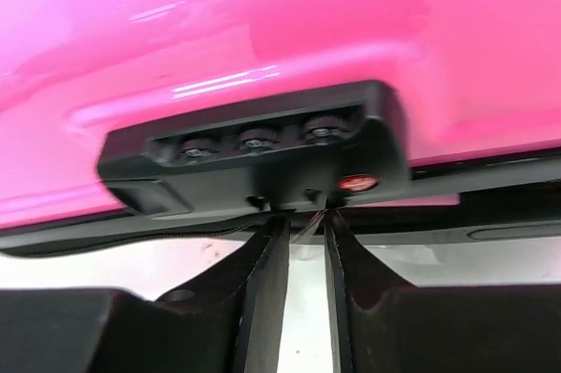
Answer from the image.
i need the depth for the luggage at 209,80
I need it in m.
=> About 0.096 meters.
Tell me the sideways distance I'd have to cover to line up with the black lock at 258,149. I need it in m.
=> Left: 0.010 meters.
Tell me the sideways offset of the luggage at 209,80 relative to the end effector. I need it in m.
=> Left: 0.022 meters.
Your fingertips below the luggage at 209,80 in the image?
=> Yes.
